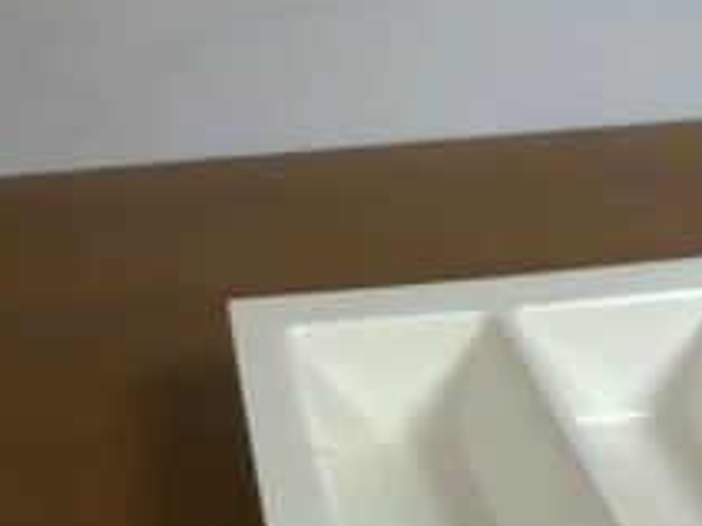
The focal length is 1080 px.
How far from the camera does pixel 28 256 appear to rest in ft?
1.692

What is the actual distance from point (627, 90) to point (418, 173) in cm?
14.0

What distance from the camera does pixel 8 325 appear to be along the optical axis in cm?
45.9

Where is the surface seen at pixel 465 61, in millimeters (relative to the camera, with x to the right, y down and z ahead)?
(61, -112, 621)

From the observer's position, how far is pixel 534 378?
1.172 feet

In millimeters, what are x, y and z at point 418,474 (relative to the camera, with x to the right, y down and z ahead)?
(22, 74, 380)

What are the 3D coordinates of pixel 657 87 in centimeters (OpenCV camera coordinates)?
(17.1, -9.9, 65.0)

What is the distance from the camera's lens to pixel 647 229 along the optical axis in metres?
0.538

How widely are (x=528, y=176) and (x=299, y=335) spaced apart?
257 millimetres

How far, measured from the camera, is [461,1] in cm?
60.5

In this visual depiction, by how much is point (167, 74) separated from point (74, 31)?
0.056 metres

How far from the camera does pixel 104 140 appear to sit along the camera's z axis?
604mm

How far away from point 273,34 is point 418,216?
135 mm

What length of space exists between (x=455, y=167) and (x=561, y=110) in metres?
0.083

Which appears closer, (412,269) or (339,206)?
(412,269)

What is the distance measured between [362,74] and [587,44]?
0.126m

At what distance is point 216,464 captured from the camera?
1.243 ft

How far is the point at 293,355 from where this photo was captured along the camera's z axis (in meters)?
0.365

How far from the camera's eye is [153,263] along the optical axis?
0.509 meters
